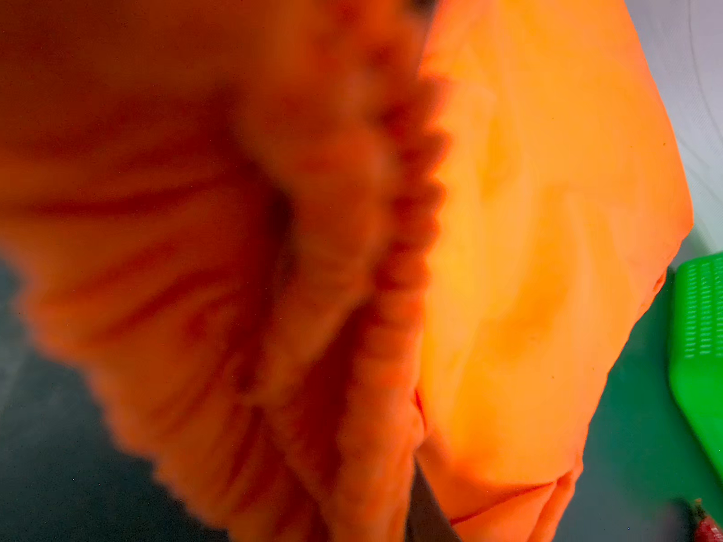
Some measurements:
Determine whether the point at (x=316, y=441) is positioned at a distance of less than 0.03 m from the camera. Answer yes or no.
no
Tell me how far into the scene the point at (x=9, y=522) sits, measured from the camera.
7 cm
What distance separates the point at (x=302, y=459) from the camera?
7 cm
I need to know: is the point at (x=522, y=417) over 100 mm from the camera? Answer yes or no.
yes
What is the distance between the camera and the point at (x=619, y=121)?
21 cm
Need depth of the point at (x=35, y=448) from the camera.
7 cm
